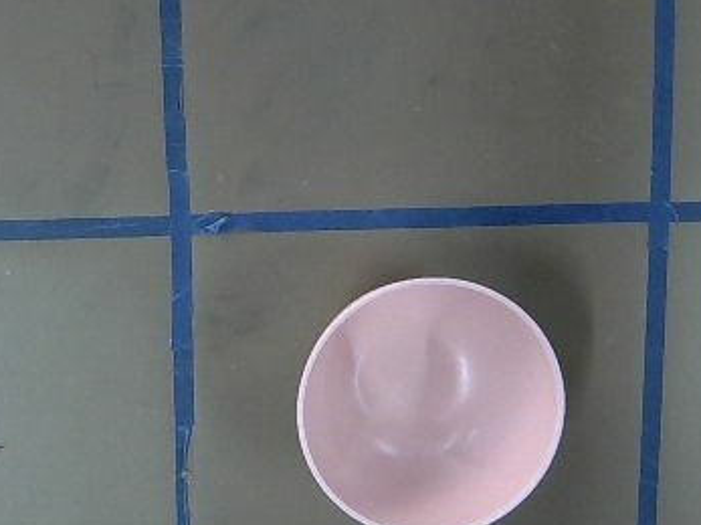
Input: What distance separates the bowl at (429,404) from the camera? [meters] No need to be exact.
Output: About 0.48 m.
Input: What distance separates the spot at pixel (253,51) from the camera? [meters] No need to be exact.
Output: About 0.44 m.
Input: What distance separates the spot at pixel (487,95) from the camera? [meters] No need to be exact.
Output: About 0.46 m.
